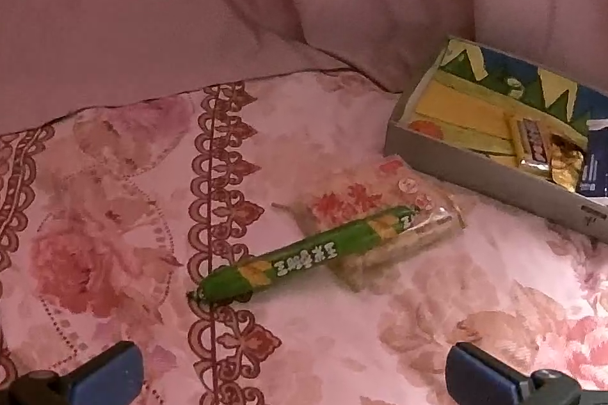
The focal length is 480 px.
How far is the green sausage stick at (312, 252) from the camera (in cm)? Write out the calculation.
Real size ≈ 14.4 cm
Endpoints: (190, 296), (414, 216)
Size in pixels = √((414 - 190)² + (296 - 216)²) = 238 px
Distance = focal length × real size / size in pixels = 480 × 14.4 / 238 = 29.0 cm
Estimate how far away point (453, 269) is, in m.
0.310
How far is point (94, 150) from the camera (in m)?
0.341
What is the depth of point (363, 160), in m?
0.388
